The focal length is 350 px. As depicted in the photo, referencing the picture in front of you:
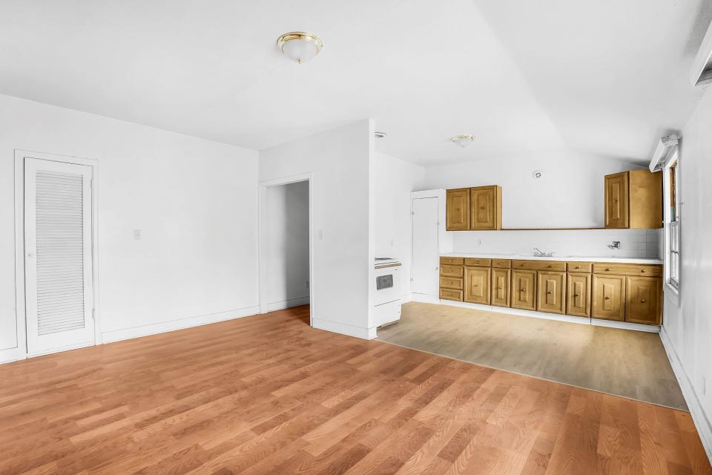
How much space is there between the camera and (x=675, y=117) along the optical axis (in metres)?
2.99

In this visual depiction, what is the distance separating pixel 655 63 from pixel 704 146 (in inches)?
26.6

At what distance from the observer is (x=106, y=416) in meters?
2.41

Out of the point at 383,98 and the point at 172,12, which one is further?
the point at 383,98

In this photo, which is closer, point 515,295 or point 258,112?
point 258,112

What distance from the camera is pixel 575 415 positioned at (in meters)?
2.41

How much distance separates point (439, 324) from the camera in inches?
191

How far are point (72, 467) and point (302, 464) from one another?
1.24 meters

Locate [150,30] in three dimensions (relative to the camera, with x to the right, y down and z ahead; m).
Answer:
(-1.42, -1.42, 2.38)

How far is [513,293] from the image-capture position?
547cm

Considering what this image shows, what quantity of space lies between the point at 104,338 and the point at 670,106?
20.0 feet

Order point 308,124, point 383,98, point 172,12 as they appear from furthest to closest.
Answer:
point 308,124 > point 383,98 > point 172,12

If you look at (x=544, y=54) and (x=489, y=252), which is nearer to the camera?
(x=544, y=54)

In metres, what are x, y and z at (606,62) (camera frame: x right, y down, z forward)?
(1.78, -1.24, 2.46)

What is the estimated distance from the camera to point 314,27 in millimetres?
2354

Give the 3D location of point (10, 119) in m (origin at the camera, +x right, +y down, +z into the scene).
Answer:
(-3.48, -1.19, 3.48)

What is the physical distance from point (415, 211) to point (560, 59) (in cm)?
418

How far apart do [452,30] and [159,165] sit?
12.8 ft

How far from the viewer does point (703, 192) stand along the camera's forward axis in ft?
7.68

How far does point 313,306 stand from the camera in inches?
187

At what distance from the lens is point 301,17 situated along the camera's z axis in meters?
2.23

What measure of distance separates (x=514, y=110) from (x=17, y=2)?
4166 mm

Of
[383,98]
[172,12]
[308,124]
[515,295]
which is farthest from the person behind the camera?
[515,295]
